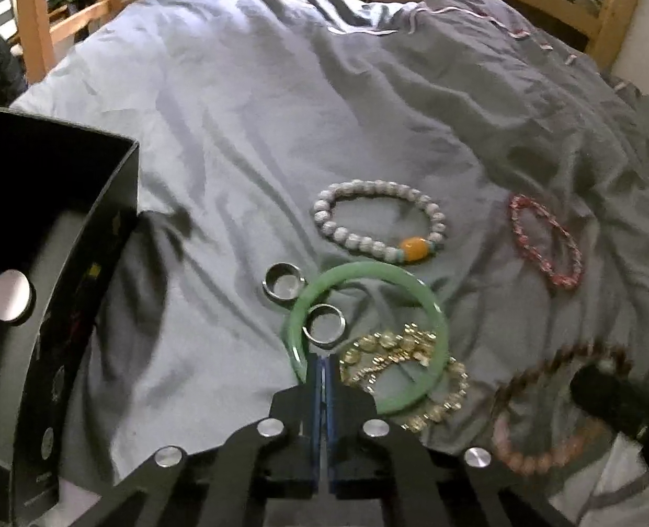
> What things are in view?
A green bangle, several beaded bracelets, two silver rings, a black box and a black gripper on grey fabric.
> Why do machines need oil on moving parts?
Oil reduces friction and wear between the parts.
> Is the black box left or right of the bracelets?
Left
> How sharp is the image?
Slightly soft and grainy
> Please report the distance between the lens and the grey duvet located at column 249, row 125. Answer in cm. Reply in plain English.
I'd estimate 20.7 cm.
